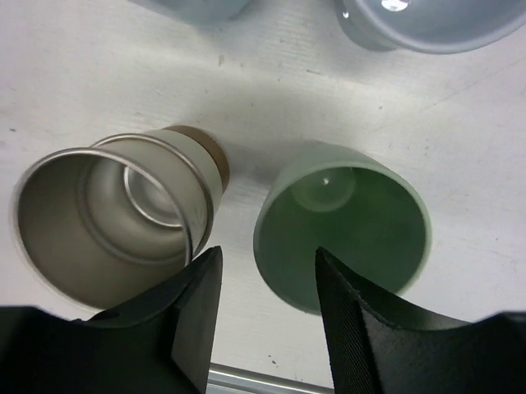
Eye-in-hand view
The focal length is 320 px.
**If the gripper wants to line up with the beige tumbler near (x=113, y=213), which way should it move laterally?
A: right
B: left**
B

**would moving the gripper left put more distance between it and the pale green tumbler near (x=334, y=200)?
A: No
B: Yes**
B

**Would the gripper's fingertips pass the pale green tumbler near (x=334, y=200) on a forward move of 100 millimetres?
A: Yes
B: No**
A

**Would the fingertips end up beyond the beige tumbler near (x=113, y=213) if the gripper moved forward exactly 60 millimetres?
A: Yes
B: No**
A

